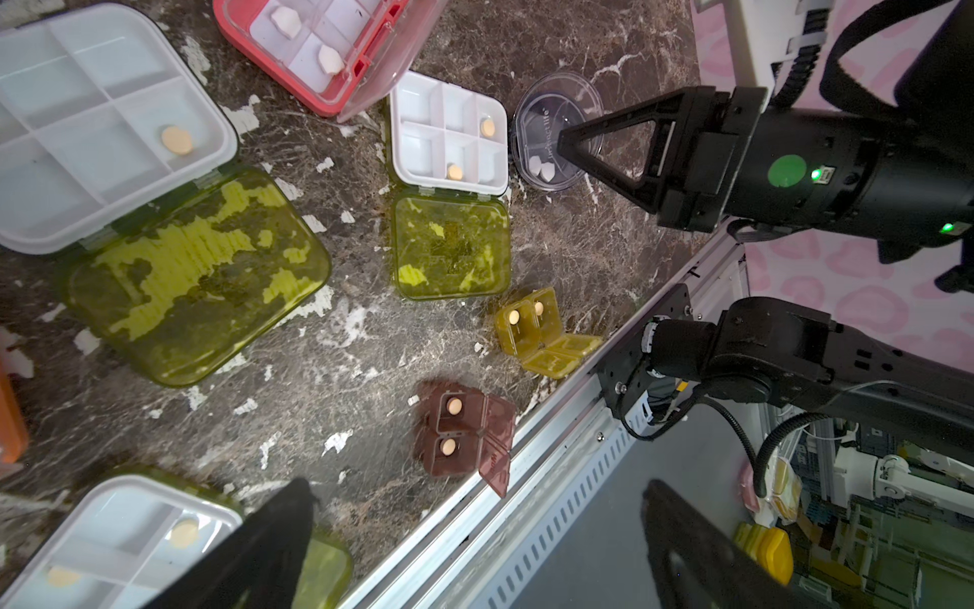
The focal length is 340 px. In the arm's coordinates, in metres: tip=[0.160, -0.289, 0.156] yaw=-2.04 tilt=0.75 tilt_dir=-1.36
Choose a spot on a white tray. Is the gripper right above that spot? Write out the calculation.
White tray: at (438, 112)
Spot straight below the gripper: (338, 385)
Offset right in the image ~ 0.061 m
Offset up in the image ~ 0.168 m
Image right, in the arm's axes = (cos(yaw), sin(yaw)) = (cos(-2.04), sin(-2.04)) = (-0.452, -0.892)
Image up, in the arm's axes = (-sin(yaw), cos(yaw)) = (0.892, -0.452)
Move = offset right * image right + offset up * image up = 0.061 * (-0.452, -0.892) + 0.168 * (0.892, -0.452) = (0.122, -0.130) m
Goal = tip + move = (0.160, -0.289) + (0.122, -0.130) = (0.282, -0.419) m
Length of the move = sqrt(0.122**2 + (-0.130)**2) = 0.178 m
Lined up (within 0.02 m)? 0.178 >= 0.02, so no
